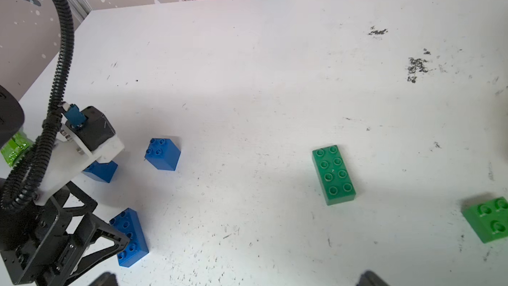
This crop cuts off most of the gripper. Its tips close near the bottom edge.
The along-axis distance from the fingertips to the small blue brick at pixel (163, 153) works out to 24.4 cm.
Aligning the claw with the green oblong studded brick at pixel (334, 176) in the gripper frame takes 11.4 cm right and 7.2 cm down.
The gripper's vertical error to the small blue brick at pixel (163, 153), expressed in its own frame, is 7.7 cm down.
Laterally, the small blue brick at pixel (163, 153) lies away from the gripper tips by 10.8 cm left.
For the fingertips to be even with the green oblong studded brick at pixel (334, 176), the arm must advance 18.3 cm.
